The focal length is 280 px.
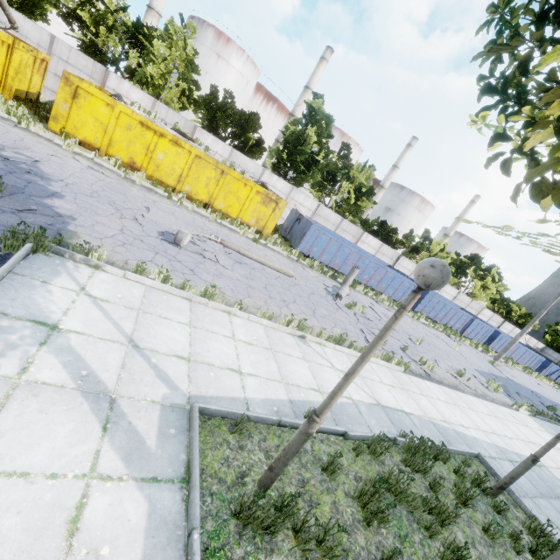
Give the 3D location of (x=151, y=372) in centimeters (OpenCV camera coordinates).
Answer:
(-193, 139, 423)

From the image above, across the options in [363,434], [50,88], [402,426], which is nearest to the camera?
[363,434]

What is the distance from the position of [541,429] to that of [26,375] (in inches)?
778

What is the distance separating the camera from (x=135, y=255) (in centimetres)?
705

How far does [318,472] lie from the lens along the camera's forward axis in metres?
4.28

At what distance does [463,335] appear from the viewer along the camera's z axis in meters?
26.7

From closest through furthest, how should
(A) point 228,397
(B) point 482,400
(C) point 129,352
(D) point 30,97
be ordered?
(C) point 129,352, (A) point 228,397, (B) point 482,400, (D) point 30,97

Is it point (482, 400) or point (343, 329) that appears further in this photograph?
point (482, 400)

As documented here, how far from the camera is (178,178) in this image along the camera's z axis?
1486 cm

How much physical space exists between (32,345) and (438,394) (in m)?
11.6

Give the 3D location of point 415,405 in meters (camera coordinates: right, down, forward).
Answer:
(3.97, 3.69, 8.23)

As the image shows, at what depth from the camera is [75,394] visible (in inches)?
132

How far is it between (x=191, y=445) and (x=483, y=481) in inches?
262

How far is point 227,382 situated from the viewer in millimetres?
4891

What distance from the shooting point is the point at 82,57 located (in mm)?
16938

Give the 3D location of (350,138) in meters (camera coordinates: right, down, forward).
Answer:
(13.21, -26.51, 52.53)

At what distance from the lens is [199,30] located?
41.1 meters

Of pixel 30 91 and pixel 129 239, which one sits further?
pixel 30 91

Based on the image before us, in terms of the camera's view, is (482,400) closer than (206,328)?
No

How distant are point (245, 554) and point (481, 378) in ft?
60.2

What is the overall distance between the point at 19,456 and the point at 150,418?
1.25 meters

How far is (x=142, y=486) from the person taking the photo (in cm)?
291

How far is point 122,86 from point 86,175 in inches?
482
